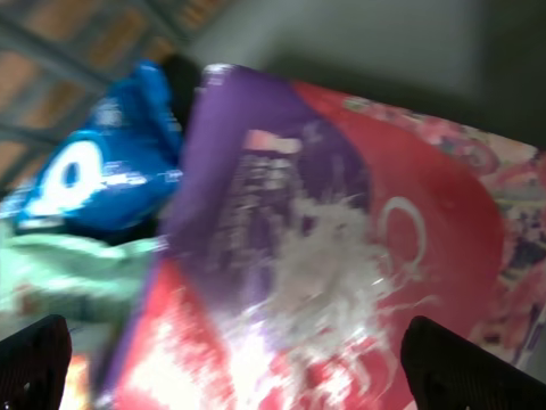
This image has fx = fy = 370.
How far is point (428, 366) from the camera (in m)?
0.083
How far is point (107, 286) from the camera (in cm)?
16.4
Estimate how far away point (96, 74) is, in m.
0.142
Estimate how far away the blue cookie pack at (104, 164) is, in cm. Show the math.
Real size ≈ 4.8 cm
Edges: (70, 134), (157, 211)
Size in pixels = √((157 - 70)² + (211 - 134)²) = 116 px
Distance = focal length × real size / size in pixels = 370 × 4.8 / 116 = 15.3 cm
